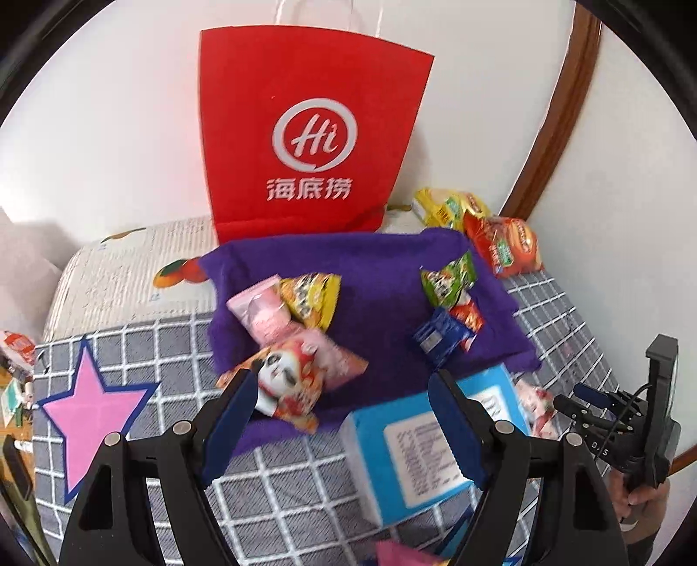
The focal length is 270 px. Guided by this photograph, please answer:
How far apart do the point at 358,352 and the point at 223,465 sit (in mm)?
201

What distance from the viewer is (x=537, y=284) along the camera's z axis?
0.406m

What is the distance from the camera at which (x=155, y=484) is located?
0.479ft

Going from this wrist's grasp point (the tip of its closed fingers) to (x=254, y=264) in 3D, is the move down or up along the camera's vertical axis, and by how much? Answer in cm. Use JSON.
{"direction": "up", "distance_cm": 7.7}

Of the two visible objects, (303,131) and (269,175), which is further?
(269,175)

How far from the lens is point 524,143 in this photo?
443mm

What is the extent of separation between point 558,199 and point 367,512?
735 millimetres

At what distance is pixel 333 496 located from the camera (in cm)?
17.7

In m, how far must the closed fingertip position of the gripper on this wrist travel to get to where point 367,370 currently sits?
0.127

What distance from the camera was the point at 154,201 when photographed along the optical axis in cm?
30.8

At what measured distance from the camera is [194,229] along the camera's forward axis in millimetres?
340

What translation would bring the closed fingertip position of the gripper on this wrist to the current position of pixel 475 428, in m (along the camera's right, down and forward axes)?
(0.042, 0.005, -0.060)

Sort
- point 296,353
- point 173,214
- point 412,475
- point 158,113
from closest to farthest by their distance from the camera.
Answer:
point 412,475, point 296,353, point 158,113, point 173,214

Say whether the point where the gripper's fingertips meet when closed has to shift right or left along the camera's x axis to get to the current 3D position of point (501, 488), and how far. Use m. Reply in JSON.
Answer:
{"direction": "right", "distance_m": 0.040}

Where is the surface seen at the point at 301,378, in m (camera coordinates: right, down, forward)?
(-0.030, 0.055, 0.188)

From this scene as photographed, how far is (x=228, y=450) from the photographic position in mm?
74

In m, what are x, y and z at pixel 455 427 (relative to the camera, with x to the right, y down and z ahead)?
(0.040, 0.044, 0.082)

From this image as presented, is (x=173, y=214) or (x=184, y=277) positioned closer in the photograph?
(x=184, y=277)

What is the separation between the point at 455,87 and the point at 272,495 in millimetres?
590

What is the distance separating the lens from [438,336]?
0.876 feet

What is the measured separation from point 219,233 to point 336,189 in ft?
0.487

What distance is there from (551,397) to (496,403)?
6.20 inches

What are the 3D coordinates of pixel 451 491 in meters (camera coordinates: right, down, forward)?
(0.077, 0.135, 0.144)

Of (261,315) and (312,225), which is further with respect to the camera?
(312,225)

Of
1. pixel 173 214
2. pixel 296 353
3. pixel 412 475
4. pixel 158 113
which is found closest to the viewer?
pixel 412 475

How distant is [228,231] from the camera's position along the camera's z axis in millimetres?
291

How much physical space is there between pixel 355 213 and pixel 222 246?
0.167 m
